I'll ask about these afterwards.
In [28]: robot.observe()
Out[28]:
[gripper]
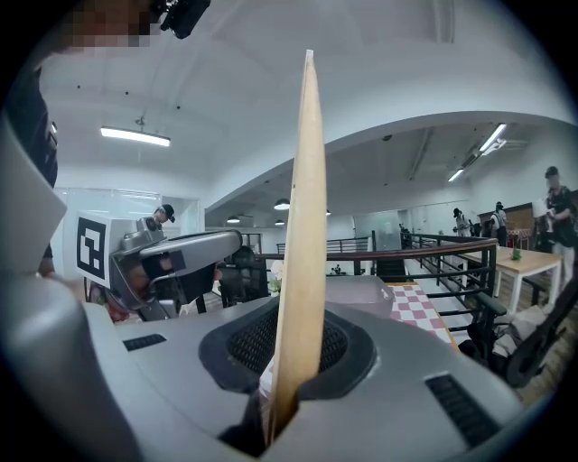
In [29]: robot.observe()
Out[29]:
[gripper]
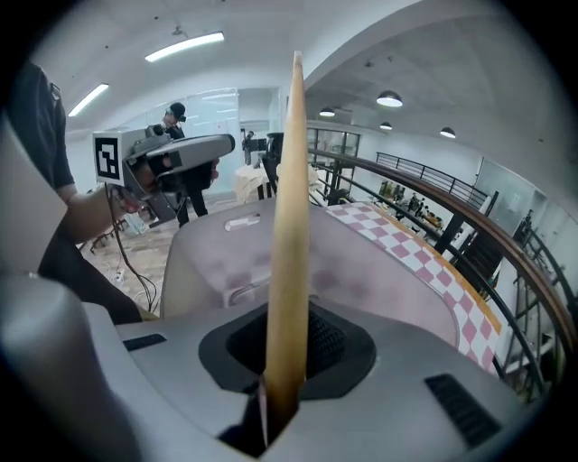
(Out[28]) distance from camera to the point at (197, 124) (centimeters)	200
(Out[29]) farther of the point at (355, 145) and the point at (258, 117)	point at (355, 145)
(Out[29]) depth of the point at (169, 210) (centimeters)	17
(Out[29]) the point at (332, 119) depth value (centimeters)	421
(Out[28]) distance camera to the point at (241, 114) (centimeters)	205
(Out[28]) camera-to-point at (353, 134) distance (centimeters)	115
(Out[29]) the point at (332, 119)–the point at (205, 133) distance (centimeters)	437
